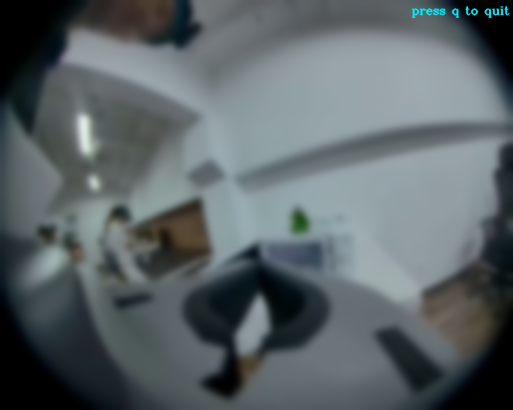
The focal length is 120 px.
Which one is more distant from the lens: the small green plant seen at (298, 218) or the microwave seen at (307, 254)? The small green plant.
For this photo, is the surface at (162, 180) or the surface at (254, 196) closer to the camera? The surface at (254, 196).
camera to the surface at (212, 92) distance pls 113.9 centimeters.
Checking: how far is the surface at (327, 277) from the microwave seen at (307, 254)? 48.6 centimeters.
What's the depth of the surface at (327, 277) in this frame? 6.7 centimeters.
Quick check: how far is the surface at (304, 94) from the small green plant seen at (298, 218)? 90.8 centimeters.
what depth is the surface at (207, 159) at 89.0 centimeters.
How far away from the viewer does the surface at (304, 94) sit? 69.7 centimeters.
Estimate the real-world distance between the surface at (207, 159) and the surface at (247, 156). 31.5 centimeters.
